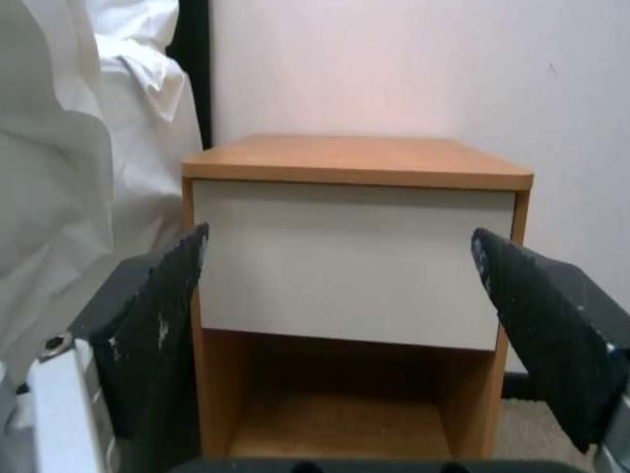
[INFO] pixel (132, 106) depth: 408 millimeters
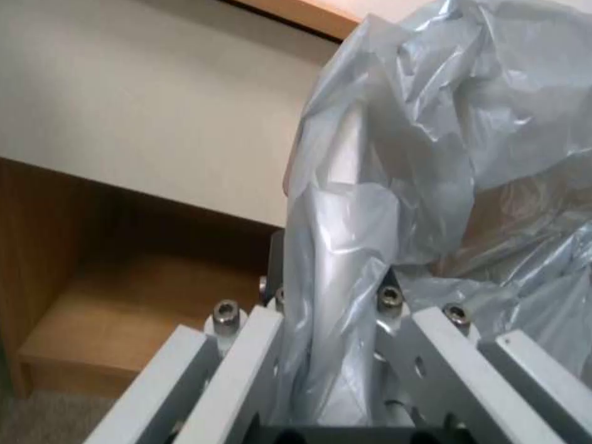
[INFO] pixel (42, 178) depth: 368 millimeters
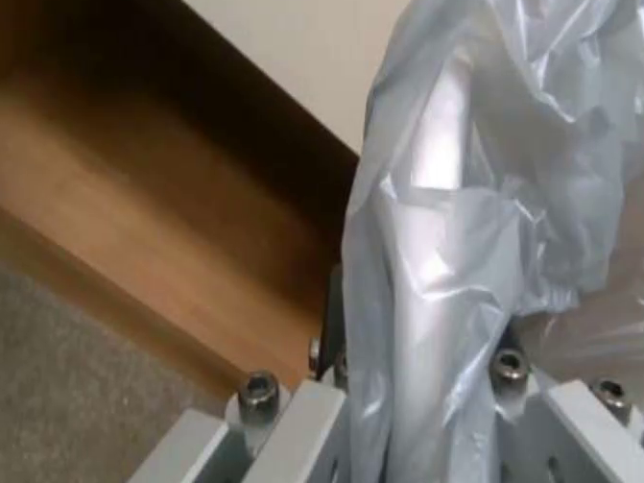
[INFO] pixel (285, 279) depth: 504 millimeters
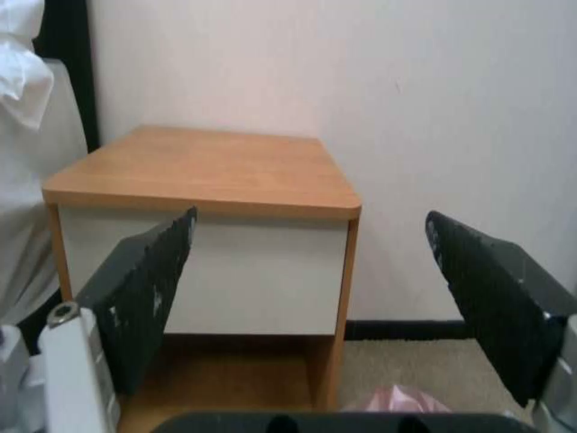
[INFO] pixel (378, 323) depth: 833 millimeters
